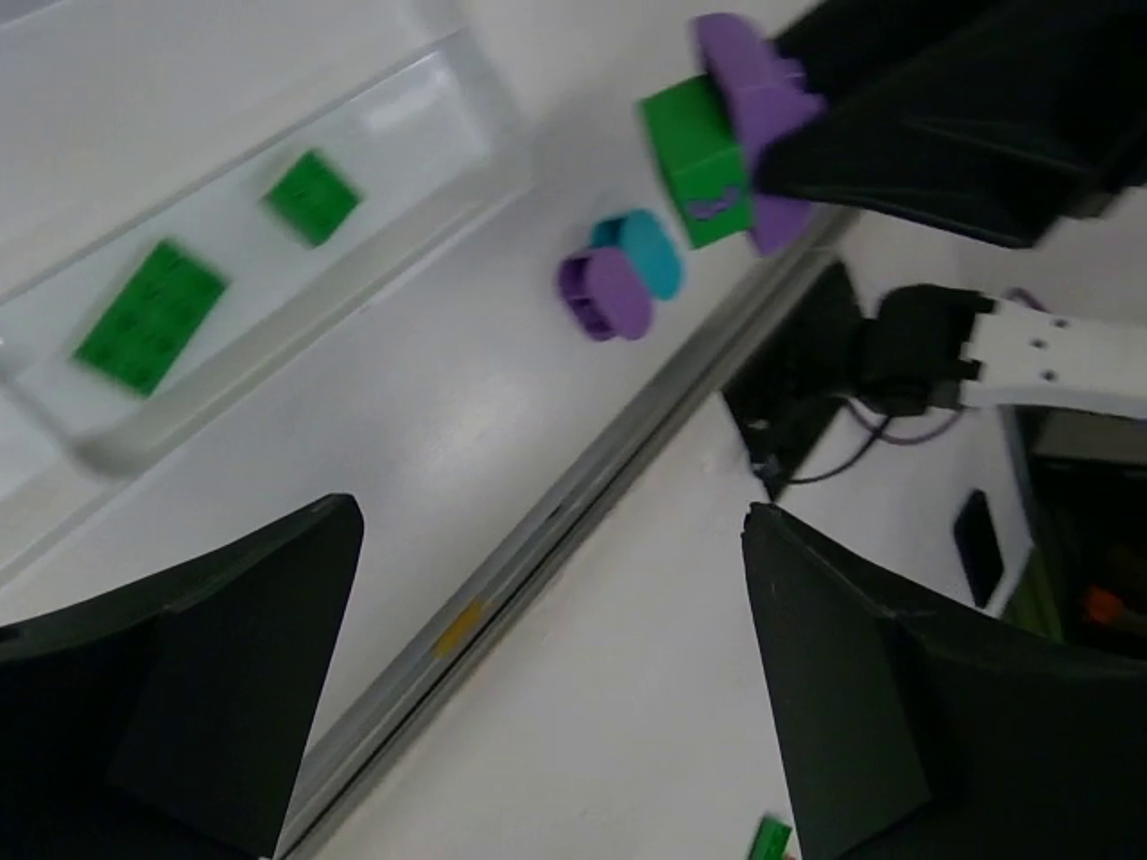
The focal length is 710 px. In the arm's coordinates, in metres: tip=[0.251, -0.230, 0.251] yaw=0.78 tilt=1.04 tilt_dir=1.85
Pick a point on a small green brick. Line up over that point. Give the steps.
Small green brick: at (312, 197)
Going straight down, the gripper lands at: (249, 458)
Gap right in the picture ≈ 0.020 m
Gap up in the picture ≈ 0.121 m
Picture right, in the arm's axes = (cos(yaw), sin(yaw)) = (cos(0.78), sin(0.78)) = (0.711, 0.703)
Picture up, in the arm's axes = (-sin(yaw), cos(yaw)) = (-0.703, 0.711)
Move = gap right · picture right + gap up · picture up = 0.020 · (0.711, 0.703) + 0.121 · (-0.703, 0.711) = (-0.071, 0.100) m
Target = tip + move = (0.251, -0.230) + (-0.071, 0.100) = (0.180, -0.130) m
Distance to move = √((-0.071)² + 0.100²) = 0.123 m
Lined up already (within 0.02 m)? 0.123 ≥ 0.02, so no
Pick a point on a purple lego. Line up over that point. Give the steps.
Purple lego: at (603, 291)
Going straight down, the gripper lands at: (249, 458)
Gap right in the picture ≈ 0.191 m
Gap up in the picture ≈ 0.098 m
Picture right, in the arm's axes = (cos(yaw), sin(yaw)) = (cos(0.78), sin(0.78)) = (0.711, 0.703)
Picture up, in the arm's axes = (-sin(yaw), cos(yaw)) = (-0.703, 0.711)
Move = gap right · picture right + gap up · picture up = 0.191 · (0.711, 0.703) + 0.098 · (-0.703, 0.711) = (0.067, 0.204) m
Target = tip + move = (0.251, -0.230) + (0.067, 0.204) = (0.318, -0.026) m
Distance to move = √(0.067² + 0.204²) = 0.215 m
Lined up already (within 0.02 m)? 0.215 ≥ 0.02, so no
